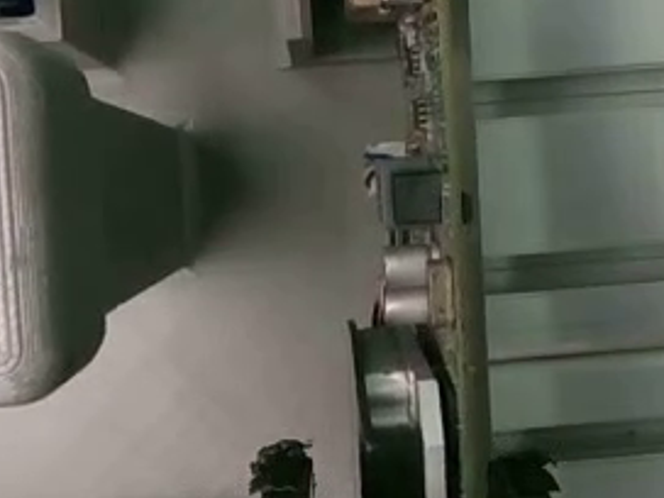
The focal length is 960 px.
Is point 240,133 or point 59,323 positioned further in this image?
point 240,133

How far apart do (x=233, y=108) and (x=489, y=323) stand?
7.5 cm

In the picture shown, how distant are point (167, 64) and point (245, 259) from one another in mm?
46

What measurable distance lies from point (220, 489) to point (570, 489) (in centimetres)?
8.0

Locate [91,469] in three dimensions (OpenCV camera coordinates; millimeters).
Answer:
(-53, 49, 217)

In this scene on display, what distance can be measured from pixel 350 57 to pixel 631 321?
87 mm

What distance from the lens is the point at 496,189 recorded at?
0.217 meters

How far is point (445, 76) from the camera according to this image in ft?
0.429

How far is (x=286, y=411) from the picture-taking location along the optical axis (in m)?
0.216

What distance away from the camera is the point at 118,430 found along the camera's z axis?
21.6cm

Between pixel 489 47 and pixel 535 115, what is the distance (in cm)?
1.9

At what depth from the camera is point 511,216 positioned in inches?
8.56

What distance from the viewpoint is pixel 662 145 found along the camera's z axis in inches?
8.46

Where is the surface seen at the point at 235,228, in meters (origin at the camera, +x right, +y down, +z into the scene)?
(-0.021, -0.005, 0.213)

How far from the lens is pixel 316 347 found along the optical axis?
0.705 feet

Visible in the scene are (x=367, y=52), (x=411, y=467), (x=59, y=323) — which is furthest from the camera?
(x=367, y=52)

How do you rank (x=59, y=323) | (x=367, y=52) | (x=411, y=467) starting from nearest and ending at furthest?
(x=59, y=323) < (x=411, y=467) < (x=367, y=52)

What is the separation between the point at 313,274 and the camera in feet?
0.702

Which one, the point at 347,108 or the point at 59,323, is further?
the point at 347,108

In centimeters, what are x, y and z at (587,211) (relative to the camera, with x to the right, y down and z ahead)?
(5.8, -0.9, 21.7)

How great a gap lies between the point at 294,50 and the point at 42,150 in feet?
0.382

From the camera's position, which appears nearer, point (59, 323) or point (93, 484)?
point (59, 323)

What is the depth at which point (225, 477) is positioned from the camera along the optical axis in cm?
21.7
